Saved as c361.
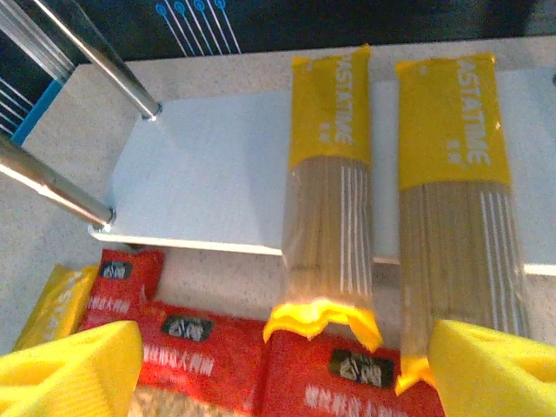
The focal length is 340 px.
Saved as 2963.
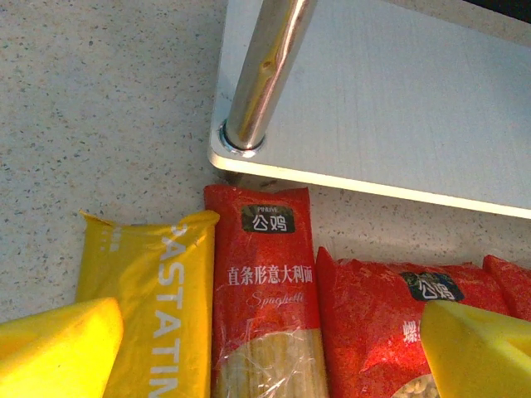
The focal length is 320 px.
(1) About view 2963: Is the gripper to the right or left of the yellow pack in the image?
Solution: right
